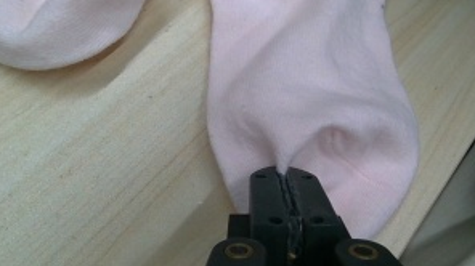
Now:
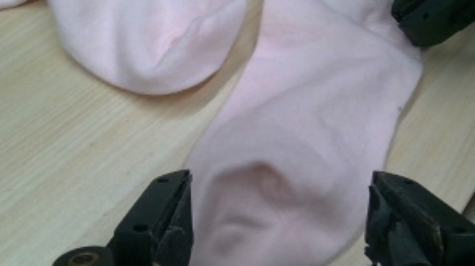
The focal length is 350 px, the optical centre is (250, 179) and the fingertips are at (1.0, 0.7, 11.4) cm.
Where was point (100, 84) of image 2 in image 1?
out of view
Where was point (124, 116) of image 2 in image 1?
out of view
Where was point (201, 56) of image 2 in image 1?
[95, 18]
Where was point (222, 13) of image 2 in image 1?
out of view
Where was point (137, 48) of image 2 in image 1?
out of view
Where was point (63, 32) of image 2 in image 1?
out of view
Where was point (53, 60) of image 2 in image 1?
out of view
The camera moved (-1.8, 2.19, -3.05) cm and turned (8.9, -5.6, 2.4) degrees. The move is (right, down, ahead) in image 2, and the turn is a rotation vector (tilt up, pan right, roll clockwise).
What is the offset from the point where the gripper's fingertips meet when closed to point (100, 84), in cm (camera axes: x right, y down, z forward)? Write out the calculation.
In image 1: out of view, so can't triangulate
Estimated depth ≈ 15.5 cm
Right of the camera = (x - centre x) · depth / focal length = (100 - 250) · 15.5 / 350 = -6.6 cm
Down from the camera = (y - centre y) · depth / focal length = (84 - 179) · 15.5 / 350 = -4.2 cm
From the fingertips = (right, down, depth) - fingertips = (-6.6, -4.2, 15.5) - (1.0, 0.7, 11.4) = (-7.6, -4.9, 4.1) cm
If I closed now, would that point be between the fingertips? no
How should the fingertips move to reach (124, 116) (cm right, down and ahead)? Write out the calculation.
In image 1: out of view, so can't triangulate
Estimated depth ≈ 15.0 cm
Right of the camera = (x - centre x) · depth / focal length = (124 - 250) · 15.0 / 350 = -5.4 cm
Down from the camera = (y - centre y) · depth / focal length = (116 - 179) · 15.0 / 350 = -2.7 cm
From the fingertips = (right, down, depth) - fingertips = (-5.4, -2.7, 15.0) - (1.0, 0.7, 11.4) = (-6.4, -3.4, 3.6) cm
If I closed now, would that point be between the fingertips? no
